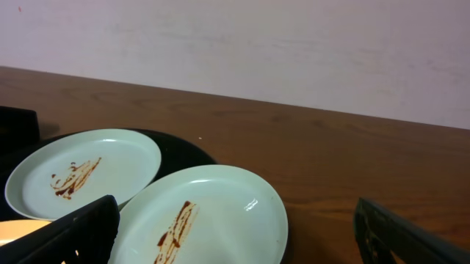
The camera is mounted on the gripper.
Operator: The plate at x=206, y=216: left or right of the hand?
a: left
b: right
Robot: a
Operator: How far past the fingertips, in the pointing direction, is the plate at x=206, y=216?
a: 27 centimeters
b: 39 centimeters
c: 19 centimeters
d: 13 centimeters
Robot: d
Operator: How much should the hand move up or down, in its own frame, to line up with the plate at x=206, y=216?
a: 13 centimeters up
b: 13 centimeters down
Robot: b
